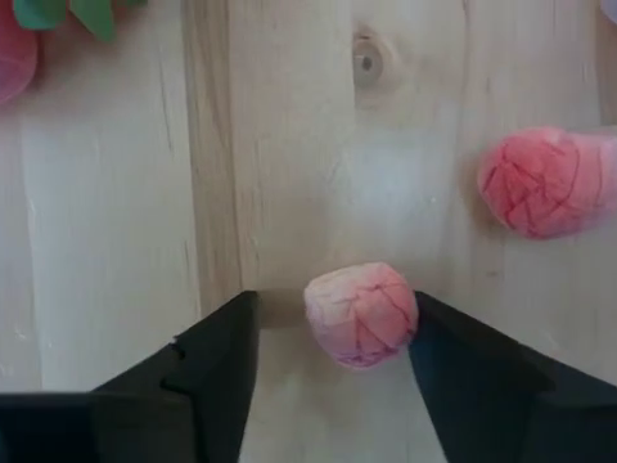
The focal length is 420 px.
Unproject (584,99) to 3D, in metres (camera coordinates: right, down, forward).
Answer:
(0.073, -0.035, 0.112)

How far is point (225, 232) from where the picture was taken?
10.8cm

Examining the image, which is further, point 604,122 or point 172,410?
point 604,122

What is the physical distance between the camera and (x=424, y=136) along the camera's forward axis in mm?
110

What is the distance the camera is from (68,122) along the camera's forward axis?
0.348 ft

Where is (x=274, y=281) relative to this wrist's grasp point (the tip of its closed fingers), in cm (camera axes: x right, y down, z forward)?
(-1.6, -0.7, -0.1)

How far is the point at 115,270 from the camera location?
4.22 inches

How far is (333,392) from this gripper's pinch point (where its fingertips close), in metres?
0.023

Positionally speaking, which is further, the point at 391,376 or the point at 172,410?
the point at 391,376

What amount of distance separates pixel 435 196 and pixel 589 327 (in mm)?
55

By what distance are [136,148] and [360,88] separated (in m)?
0.060

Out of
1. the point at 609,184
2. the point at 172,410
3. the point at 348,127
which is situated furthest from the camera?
the point at 348,127

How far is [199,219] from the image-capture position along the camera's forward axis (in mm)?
108

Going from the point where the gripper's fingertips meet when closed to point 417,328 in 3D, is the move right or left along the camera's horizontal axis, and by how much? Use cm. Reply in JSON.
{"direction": "right", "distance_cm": 1.8}

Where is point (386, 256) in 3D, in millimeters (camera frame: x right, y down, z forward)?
(20, 7, 110)

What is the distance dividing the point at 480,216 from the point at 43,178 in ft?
0.378

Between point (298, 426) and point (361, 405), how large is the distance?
0.058 feet

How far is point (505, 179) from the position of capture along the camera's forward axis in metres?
0.096

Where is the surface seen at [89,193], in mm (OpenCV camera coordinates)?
(-57, -10, 107)

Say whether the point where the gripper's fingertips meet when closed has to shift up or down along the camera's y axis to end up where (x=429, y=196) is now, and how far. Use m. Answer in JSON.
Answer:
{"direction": "up", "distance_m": 0.029}

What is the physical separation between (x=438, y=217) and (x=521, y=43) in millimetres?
51

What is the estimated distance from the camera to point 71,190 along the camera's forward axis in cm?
10.6

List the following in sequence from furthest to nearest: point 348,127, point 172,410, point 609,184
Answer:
point 348,127, point 609,184, point 172,410

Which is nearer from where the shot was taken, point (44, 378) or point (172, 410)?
point (172, 410)

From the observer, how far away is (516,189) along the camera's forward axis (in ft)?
0.311

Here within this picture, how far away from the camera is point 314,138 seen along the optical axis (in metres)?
0.109

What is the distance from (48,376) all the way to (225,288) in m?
0.053
